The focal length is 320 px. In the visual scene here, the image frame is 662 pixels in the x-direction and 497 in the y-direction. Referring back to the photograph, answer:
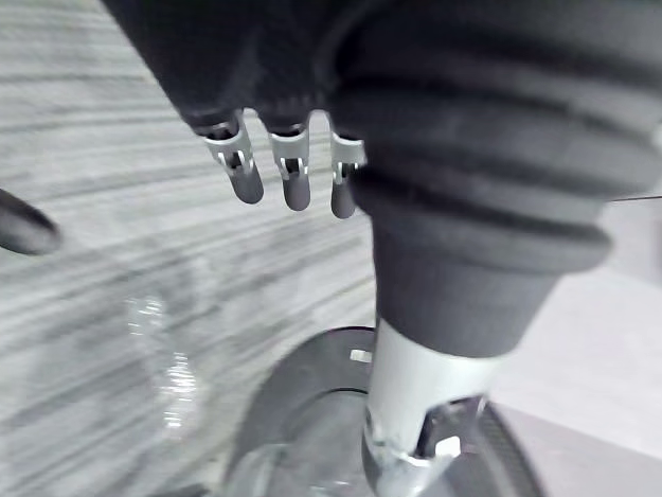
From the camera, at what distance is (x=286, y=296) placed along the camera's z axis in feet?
2.42

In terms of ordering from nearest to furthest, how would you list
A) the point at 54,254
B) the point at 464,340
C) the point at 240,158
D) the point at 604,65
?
1. the point at 604,65
2. the point at 464,340
3. the point at 240,158
4. the point at 54,254

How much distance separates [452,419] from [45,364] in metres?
0.61

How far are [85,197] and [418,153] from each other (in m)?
0.60

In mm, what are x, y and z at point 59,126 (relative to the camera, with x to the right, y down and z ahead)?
(-403, -180, 494)

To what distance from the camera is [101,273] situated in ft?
1.71

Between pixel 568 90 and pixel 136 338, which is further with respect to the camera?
pixel 136 338

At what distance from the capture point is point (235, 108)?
0.08 meters

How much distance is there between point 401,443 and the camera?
10.1cm

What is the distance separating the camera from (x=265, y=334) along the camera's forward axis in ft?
2.31

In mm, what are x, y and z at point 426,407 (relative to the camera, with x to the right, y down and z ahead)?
(27, 46, 90)

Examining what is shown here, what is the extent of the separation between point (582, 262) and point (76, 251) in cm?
61.9

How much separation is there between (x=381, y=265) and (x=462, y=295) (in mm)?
20

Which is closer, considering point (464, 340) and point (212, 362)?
point (464, 340)

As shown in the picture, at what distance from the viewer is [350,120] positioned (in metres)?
0.06

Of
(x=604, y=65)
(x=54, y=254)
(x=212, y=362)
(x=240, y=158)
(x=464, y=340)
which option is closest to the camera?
(x=604, y=65)

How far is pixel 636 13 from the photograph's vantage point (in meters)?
0.07

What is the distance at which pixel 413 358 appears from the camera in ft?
0.28

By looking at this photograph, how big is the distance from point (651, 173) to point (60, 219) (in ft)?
2.08

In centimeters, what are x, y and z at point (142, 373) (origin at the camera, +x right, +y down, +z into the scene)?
(-32.3, 21.5, 55.3)

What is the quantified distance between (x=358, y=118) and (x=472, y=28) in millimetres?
22

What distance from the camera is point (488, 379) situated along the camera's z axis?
8.8 cm

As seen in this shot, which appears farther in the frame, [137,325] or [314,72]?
[137,325]
